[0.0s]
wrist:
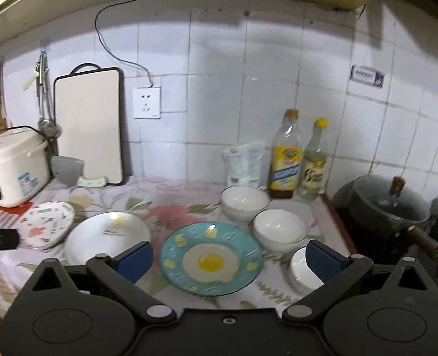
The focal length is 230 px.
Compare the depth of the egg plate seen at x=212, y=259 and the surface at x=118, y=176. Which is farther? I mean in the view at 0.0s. The surface at x=118, y=176.
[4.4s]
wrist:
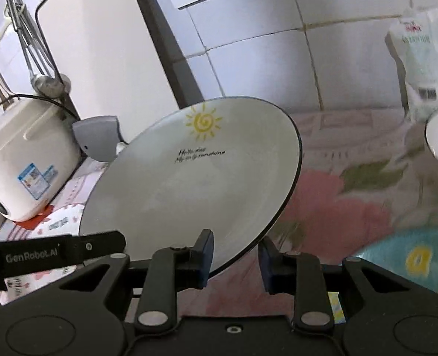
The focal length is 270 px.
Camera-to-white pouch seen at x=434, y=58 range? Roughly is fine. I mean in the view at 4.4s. 23 cm.
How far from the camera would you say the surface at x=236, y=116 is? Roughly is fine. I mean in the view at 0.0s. 66 cm.
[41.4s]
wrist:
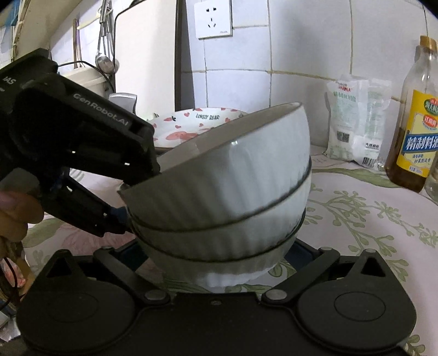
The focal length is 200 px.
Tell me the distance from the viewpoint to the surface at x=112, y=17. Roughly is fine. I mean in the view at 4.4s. 36 cm.
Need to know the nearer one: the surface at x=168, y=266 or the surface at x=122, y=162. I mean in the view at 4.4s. The surface at x=168, y=266.
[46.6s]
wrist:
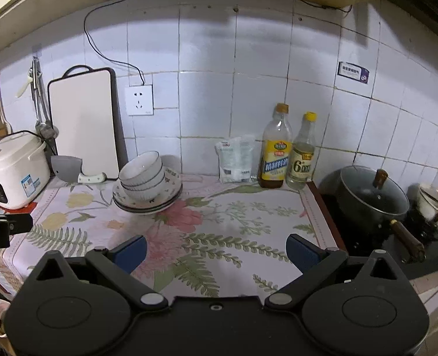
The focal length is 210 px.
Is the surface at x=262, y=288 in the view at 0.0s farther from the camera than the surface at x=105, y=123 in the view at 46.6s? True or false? False.
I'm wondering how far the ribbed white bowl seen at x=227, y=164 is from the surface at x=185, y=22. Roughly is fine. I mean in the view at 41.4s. 48 cm.
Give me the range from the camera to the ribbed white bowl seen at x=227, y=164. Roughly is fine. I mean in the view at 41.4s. 6 cm.
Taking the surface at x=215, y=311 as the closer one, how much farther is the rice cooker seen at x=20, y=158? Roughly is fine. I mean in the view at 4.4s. 22 cm.
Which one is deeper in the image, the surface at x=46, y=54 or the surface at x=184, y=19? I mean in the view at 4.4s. The surface at x=46, y=54.
